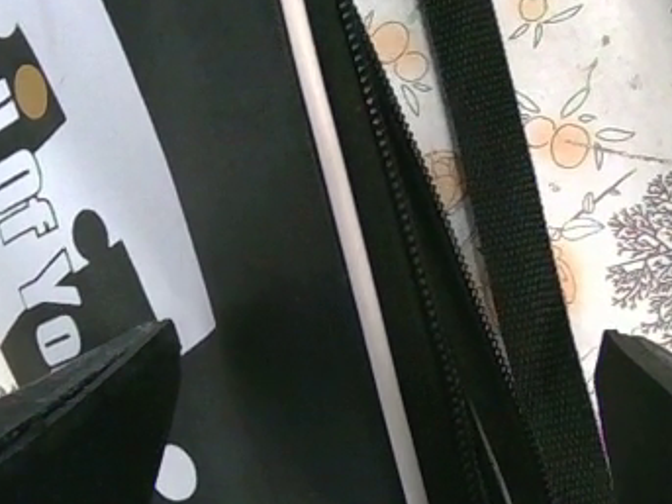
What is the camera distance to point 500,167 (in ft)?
0.784

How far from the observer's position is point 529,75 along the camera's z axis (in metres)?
0.242

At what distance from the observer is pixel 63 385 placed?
11.5 cm

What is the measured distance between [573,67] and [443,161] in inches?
1.82

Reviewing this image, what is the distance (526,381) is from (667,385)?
125 millimetres

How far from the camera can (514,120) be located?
23.8 centimetres

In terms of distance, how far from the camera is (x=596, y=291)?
23.9 centimetres

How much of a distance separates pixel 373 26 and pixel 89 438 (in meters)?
0.170

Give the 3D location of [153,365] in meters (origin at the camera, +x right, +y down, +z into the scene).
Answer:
(-0.030, 0.019, 0.141)

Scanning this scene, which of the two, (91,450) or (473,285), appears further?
(473,285)

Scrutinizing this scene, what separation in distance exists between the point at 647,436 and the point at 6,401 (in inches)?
3.42

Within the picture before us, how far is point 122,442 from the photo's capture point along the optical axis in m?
0.124

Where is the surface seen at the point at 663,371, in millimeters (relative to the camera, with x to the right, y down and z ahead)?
(47, 17, 117)

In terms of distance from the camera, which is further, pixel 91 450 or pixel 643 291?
pixel 643 291

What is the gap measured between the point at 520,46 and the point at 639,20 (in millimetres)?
35

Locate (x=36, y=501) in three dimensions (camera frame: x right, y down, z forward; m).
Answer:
(-0.033, 0.028, 0.096)

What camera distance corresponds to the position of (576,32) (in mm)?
239

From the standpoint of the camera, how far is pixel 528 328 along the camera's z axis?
23.6cm

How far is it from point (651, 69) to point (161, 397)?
0.169 meters

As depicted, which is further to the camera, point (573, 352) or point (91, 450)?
point (573, 352)

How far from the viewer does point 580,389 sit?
0.760 feet
